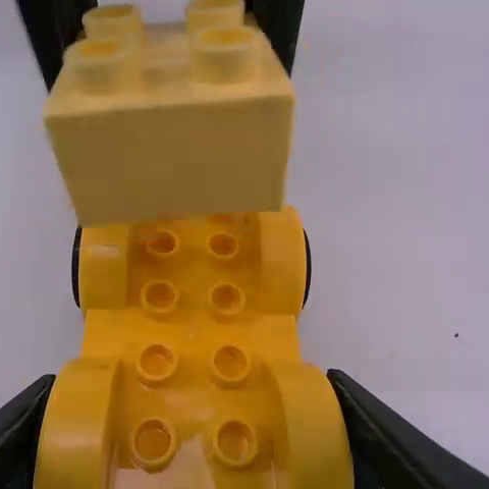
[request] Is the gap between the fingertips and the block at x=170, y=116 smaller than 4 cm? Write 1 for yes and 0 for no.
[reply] 0
